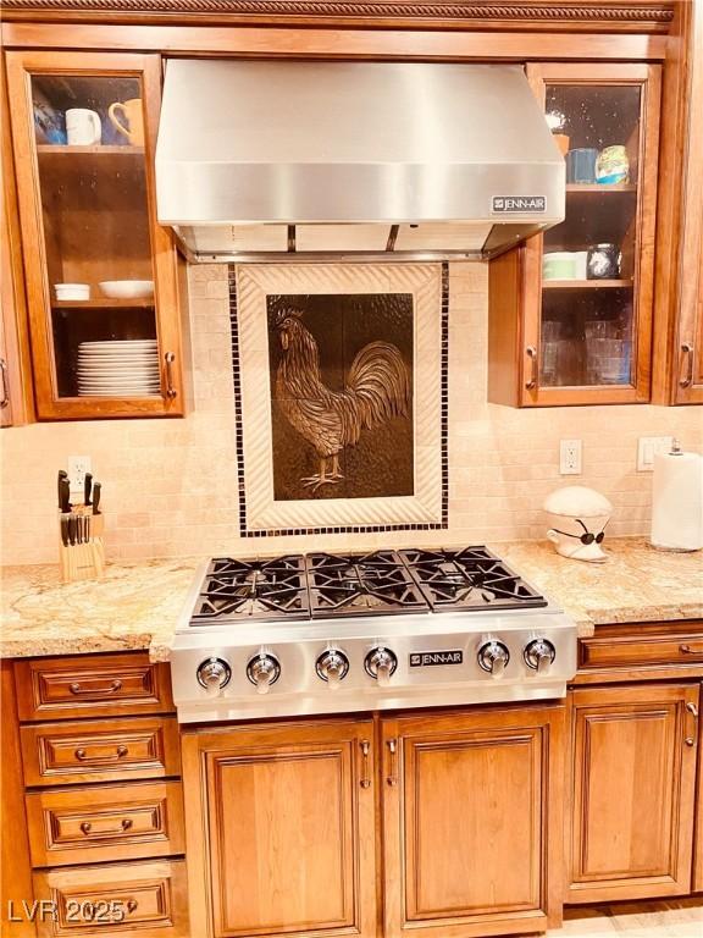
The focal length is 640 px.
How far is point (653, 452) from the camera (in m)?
2.37
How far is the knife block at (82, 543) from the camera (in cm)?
201.8
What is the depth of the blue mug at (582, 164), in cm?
197.9
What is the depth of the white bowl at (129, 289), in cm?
189.8
